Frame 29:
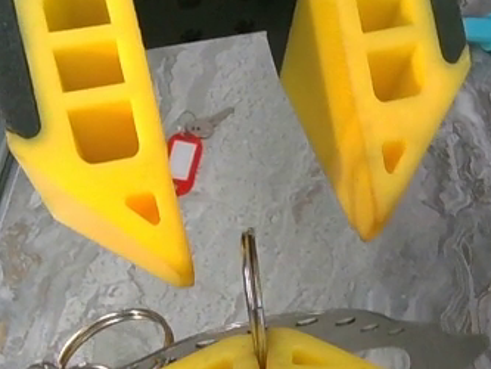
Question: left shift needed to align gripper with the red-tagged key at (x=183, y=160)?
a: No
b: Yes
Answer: b

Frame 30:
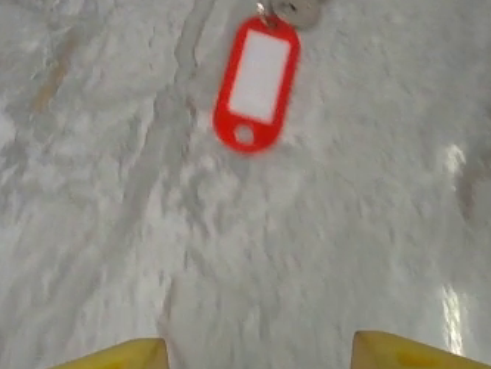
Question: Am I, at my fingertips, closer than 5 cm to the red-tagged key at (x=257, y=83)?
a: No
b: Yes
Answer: a

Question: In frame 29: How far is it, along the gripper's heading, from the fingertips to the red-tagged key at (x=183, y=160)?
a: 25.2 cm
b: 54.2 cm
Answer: a

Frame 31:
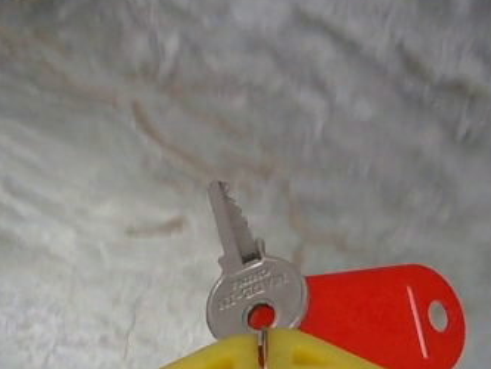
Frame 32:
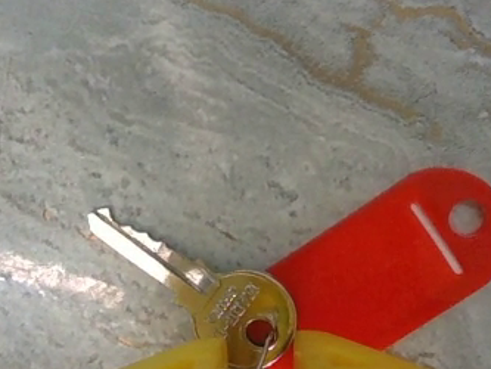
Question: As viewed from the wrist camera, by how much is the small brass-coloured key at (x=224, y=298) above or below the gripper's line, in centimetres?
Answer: 0.6 cm up

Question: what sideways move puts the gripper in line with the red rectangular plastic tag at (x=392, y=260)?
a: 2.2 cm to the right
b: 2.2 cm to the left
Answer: a

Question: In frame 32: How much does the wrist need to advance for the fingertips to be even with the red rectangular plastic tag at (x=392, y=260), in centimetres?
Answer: 1.0 cm

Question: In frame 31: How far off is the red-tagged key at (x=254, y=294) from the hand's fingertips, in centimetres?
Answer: 1.1 cm

